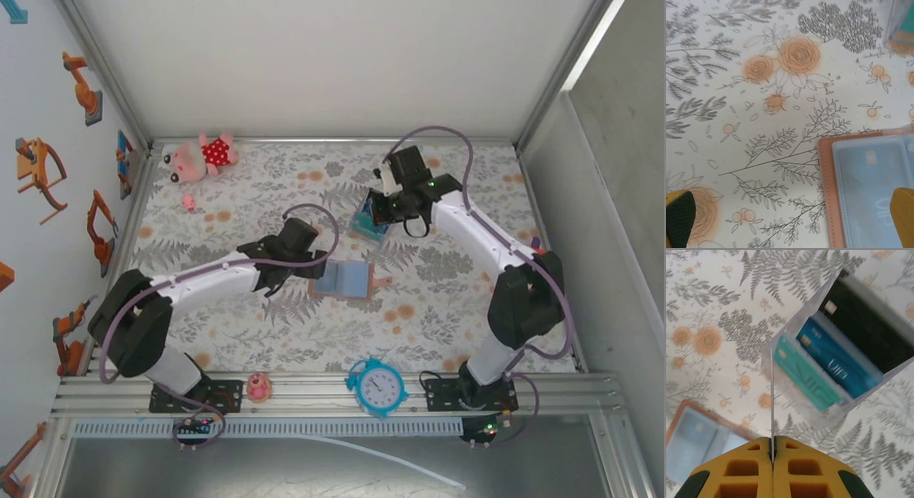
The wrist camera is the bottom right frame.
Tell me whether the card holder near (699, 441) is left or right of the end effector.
Left
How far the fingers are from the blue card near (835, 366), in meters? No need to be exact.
Approximately 0.13m
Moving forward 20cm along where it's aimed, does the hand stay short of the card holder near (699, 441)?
No
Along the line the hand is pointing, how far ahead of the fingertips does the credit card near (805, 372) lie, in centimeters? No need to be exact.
Approximately 12cm
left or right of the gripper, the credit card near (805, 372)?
Right
